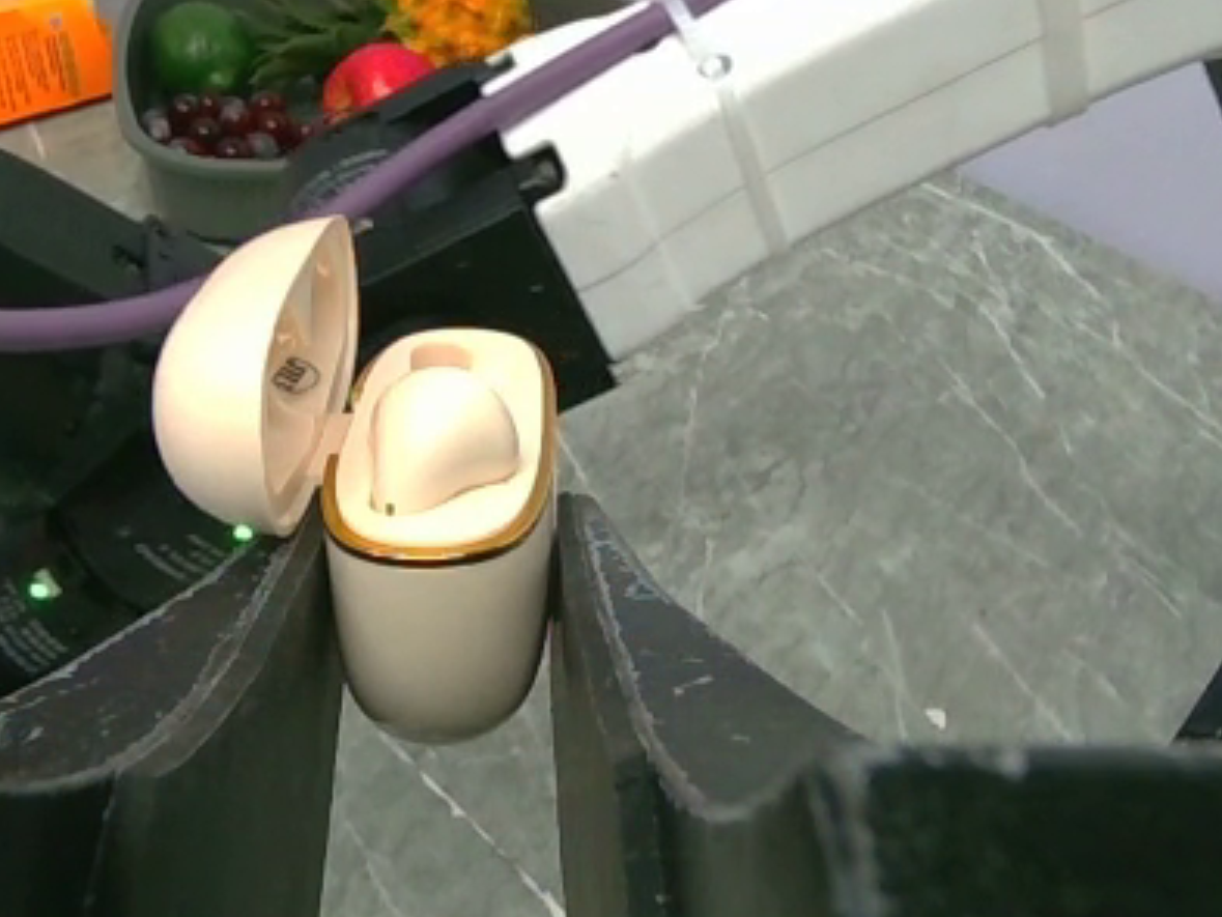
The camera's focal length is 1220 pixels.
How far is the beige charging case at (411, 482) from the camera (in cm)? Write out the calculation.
Physical size: about 5.0 cm
Edge pixels: (225, 258), (543, 641)
Size in the image = sqrt((543 - 225)^2 + (641 - 258)^2) = 498 px
Distance = focal length * physical size / size in the image = 1220 * 5.0 / 498 = 12.2 cm
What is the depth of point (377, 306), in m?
0.247
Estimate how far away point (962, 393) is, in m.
0.654
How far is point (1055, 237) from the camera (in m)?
0.795
